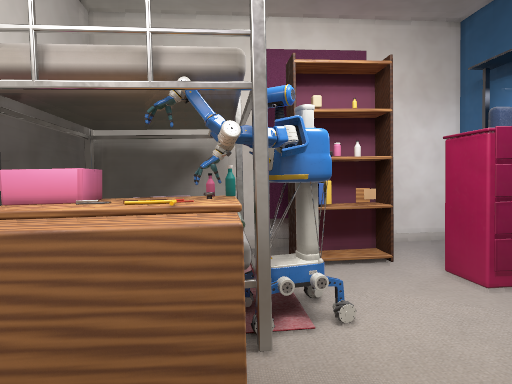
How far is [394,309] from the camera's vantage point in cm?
203.3

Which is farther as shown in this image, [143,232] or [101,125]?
[101,125]

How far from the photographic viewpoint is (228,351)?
1006 mm

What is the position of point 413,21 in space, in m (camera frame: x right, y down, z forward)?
(1.917, -2.075, 3.997)

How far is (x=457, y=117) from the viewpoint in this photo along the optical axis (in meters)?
4.107

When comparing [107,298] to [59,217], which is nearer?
[107,298]

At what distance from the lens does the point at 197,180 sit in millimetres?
1669

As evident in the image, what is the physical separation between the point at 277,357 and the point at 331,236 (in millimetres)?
1997

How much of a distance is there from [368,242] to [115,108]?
8.758 feet

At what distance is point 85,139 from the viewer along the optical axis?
10.655ft

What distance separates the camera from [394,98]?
157.96 inches

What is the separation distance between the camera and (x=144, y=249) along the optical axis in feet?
3.174

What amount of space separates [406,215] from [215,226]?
3.694 meters

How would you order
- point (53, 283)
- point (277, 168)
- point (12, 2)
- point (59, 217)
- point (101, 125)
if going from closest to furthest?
point (53, 283), point (59, 217), point (277, 168), point (12, 2), point (101, 125)

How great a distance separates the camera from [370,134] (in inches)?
132.81

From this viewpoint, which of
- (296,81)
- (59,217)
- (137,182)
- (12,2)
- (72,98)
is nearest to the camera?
(59,217)

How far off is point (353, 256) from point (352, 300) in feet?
3.131

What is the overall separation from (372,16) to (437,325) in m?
3.501

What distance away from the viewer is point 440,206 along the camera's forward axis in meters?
4.133

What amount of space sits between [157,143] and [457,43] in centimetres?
385.4

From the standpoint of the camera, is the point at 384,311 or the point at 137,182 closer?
the point at 384,311

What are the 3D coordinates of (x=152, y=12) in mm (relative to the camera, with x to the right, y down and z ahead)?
(-1154, -2002, 3662)

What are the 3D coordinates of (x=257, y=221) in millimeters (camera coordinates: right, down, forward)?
(7, 138, 1540)
